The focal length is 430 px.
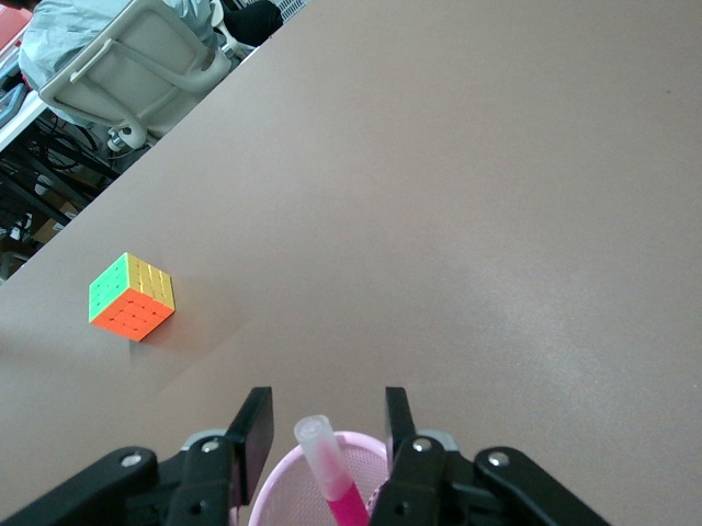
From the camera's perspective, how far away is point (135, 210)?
0.638 m

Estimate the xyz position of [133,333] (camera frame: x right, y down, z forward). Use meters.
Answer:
(-0.240, 0.072, 0.460)

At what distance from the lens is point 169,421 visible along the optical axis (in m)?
0.388

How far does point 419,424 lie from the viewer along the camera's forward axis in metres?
0.271

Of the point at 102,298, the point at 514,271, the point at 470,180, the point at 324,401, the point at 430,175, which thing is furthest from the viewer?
the point at 102,298

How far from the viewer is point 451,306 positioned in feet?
0.976

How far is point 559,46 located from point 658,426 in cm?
30.6

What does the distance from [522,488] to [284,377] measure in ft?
0.877

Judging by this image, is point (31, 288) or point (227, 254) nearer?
point (227, 254)

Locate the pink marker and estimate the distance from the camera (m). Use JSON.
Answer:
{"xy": [332, 482], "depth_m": 0.174}

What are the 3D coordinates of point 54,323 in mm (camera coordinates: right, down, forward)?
(-428, 80, 602)

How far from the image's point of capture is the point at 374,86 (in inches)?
18.46

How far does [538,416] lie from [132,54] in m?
1.295

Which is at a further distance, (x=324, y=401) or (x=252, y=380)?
(x=252, y=380)

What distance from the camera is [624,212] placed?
0.872ft

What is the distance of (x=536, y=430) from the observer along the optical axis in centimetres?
23.5

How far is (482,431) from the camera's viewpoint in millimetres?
250

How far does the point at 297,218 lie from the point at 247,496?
0.326 m
